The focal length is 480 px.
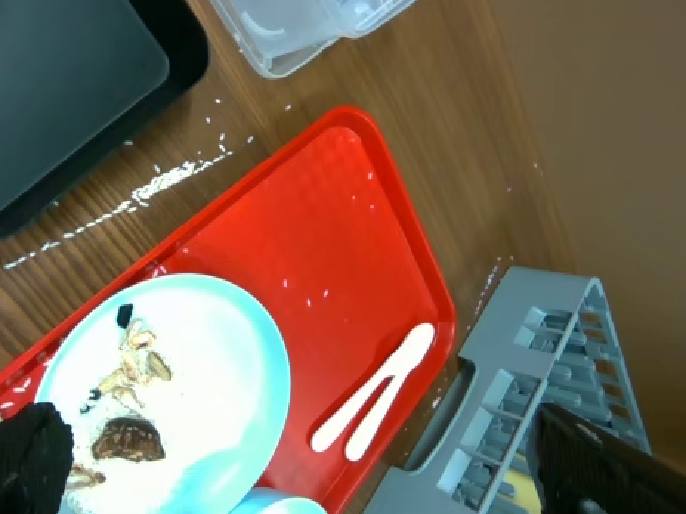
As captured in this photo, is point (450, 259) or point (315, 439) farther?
point (450, 259)

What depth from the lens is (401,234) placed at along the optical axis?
491mm

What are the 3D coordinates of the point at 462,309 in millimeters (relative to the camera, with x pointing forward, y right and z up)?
(581, 138, -62)

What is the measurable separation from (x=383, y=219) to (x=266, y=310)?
0.16 m

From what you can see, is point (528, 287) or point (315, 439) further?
point (528, 287)

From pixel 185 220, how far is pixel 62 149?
90 millimetres

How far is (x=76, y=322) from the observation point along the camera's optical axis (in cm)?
28.1

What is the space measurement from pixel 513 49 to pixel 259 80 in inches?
15.24

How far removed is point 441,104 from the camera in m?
0.53

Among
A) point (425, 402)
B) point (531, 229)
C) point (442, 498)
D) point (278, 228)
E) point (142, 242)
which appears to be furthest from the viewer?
point (531, 229)

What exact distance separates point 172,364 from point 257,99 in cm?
20.8

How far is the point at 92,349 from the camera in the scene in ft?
0.92

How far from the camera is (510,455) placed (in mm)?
468

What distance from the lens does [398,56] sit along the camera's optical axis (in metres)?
0.48

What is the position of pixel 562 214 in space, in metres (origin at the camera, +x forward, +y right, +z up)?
(0.741, 0.323, 0.062)

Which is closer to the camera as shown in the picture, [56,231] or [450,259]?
[56,231]

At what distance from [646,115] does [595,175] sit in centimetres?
10.3

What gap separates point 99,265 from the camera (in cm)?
29.2

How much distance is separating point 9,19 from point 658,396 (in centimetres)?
105.7

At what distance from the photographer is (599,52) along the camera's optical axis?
0.56m

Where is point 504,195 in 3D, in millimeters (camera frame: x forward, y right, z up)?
(634, 205, 78)

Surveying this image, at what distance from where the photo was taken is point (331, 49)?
419mm

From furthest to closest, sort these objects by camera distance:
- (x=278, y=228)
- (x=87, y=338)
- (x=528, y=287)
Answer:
(x=528, y=287)
(x=278, y=228)
(x=87, y=338)
